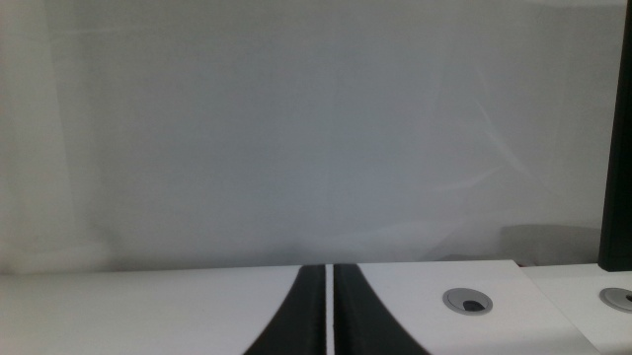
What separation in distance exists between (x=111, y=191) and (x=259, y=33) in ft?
0.94

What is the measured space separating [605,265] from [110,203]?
59.6 centimetres

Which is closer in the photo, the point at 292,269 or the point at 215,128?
the point at 215,128

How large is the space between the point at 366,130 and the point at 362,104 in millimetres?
37

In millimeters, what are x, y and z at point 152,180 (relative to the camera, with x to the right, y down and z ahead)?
(-219, 5, 601)

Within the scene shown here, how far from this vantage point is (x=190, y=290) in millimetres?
577

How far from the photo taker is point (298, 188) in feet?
2.04

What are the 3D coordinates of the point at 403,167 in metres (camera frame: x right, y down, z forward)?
(0.123, -0.014, 0.628)

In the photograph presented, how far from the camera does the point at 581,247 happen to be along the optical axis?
0.71m

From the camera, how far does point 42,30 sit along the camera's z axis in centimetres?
52.4

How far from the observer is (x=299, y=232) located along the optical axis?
644mm

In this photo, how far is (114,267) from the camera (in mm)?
638

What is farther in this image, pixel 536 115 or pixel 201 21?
pixel 536 115

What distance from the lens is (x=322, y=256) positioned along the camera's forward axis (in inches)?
25.92

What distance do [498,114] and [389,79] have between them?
165 mm

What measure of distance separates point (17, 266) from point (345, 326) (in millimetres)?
688

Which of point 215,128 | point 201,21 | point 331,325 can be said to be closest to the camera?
point 331,325

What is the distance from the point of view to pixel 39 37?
1.729 feet

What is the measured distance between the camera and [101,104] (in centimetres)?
56.1

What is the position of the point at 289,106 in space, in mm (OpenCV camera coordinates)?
(-34, -92, 582)

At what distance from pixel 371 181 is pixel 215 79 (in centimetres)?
25.1

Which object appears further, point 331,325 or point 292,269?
point 292,269

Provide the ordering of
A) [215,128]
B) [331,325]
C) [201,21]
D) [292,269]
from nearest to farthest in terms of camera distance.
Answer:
1. [331,325]
2. [201,21]
3. [215,128]
4. [292,269]
